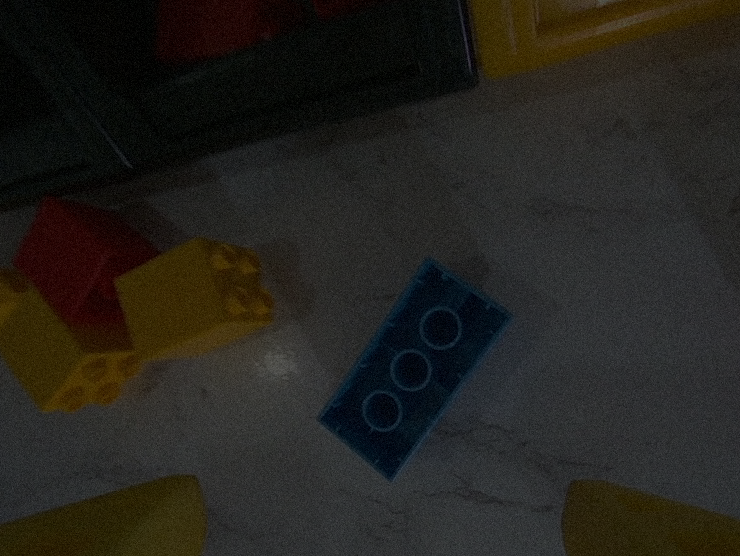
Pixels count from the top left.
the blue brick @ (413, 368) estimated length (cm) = 6
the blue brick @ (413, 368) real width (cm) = 3
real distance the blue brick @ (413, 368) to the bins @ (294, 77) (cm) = 10
